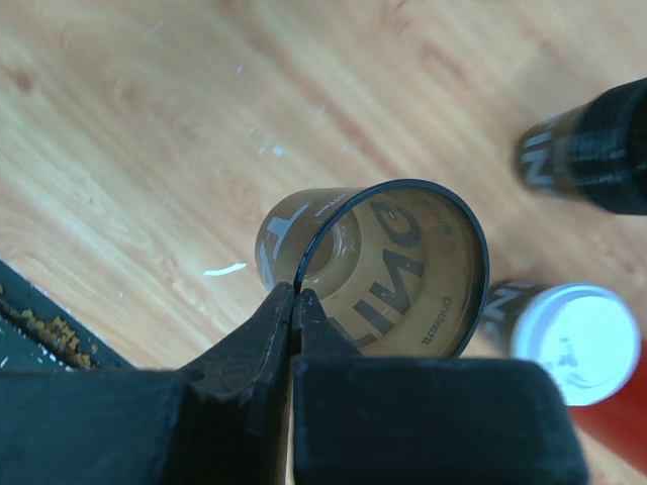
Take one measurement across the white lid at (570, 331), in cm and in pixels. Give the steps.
Physical size ≈ 8.8 cm
Edges: (533, 298), (626, 380)
Size in the image = √((626 - 533)² + (380 - 298)²) = 124 px
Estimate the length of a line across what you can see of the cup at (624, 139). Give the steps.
Physical size ≈ 8.3 cm
Edges: (610, 90), (646, 214)
Size in the image = √((646 - 610)² + (214 - 90)²) = 129 px
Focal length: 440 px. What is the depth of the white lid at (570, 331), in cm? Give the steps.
Distance from the camera = focal length × physical size / size in the image = 440 × 8.8 / 124 = 31.2 cm
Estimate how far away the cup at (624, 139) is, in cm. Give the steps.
Distance from the camera = focal length × physical size / size in the image = 440 × 8.3 / 129 = 28.3 cm
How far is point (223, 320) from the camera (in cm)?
36.5
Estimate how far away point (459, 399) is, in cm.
3.2
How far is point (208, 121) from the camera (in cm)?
34.6
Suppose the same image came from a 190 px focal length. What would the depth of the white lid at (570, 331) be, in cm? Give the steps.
Distance from the camera = focal length × physical size / size in the image = 190 × 8.8 / 124 = 13.5 cm
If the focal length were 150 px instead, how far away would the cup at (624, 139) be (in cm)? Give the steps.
Distance from the camera = focal length × physical size / size in the image = 150 × 8.3 / 129 = 9.7 cm
